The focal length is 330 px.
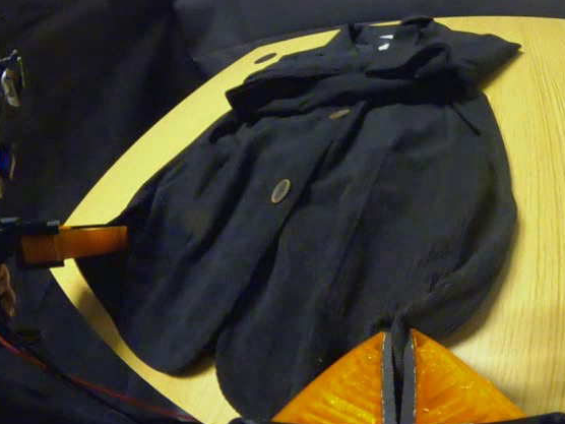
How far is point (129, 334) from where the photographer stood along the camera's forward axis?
24.0 cm

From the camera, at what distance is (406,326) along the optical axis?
14.3 centimetres

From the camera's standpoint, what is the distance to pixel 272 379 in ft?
0.540

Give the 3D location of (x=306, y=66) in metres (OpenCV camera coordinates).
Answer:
(0.017, -0.190, 0.358)

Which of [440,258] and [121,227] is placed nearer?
[440,258]

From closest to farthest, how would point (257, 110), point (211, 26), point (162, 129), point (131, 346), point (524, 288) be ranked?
point (524, 288)
point (131, 346)
point (257, 110)
point (162, 129)
point (211, 26)

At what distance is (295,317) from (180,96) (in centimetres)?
113.3

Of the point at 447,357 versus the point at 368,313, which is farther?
the point at 368,313

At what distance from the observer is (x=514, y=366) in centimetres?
11.7

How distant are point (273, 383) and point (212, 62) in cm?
115.9

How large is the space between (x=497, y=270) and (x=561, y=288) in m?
0.040

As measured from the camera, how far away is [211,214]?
0.275m

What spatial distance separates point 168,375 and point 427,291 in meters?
0.193

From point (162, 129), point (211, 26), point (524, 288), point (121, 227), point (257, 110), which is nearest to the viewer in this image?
point (524, 288)

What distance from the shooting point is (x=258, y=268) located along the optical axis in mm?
220

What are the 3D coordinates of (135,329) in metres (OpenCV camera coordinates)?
(-0.128, 0.102, 0.239)

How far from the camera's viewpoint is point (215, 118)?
498 mm

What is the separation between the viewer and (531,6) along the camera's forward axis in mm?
466

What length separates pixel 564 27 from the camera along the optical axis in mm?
357

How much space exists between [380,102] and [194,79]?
99.7 centimetres

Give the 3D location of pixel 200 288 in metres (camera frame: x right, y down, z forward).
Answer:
(-0.062, 0.059, 0.232)

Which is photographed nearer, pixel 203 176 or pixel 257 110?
pixel 203 176

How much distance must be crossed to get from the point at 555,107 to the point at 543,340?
264 millimetres
